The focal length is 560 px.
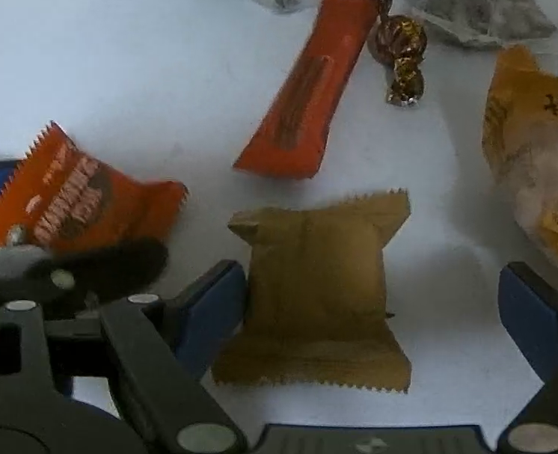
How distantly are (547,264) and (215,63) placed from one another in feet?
0.600

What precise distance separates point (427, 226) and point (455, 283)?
26 millimetres

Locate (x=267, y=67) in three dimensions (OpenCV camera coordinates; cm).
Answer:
(-0.7, -7.6, 26.1)

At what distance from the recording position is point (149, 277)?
0.194 meters

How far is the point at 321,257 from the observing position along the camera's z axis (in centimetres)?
14.6

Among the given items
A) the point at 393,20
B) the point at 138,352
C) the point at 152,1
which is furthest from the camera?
the point at 152,1

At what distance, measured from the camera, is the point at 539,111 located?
16.8cm

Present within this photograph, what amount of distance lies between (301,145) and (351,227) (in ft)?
0.265

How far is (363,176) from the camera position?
0.704 ft

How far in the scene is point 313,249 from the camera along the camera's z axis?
0.146 m

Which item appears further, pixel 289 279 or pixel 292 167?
pixel 292 167

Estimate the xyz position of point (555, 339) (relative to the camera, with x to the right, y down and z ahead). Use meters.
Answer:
(0.050, 0.022, 0.093)

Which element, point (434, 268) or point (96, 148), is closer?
point (434, 268)

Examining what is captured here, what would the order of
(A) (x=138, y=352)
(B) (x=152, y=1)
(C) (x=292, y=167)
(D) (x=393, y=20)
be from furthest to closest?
(B) (x=152, y=1) → (D) (x=393, y=20) → (C) (x=292, y=167) → (A) (x=138, y=352)

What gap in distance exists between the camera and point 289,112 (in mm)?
227

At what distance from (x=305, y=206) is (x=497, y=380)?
0.095m

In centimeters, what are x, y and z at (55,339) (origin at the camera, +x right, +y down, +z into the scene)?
(-3.7, 1.9, 8.6)

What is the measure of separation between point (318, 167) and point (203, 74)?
93 mm

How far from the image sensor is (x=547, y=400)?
0.063 metres

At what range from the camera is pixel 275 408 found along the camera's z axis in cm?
16.9

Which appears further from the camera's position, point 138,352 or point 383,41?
point 383,41

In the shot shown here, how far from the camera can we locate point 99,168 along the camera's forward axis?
0.203m

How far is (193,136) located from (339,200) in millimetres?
75
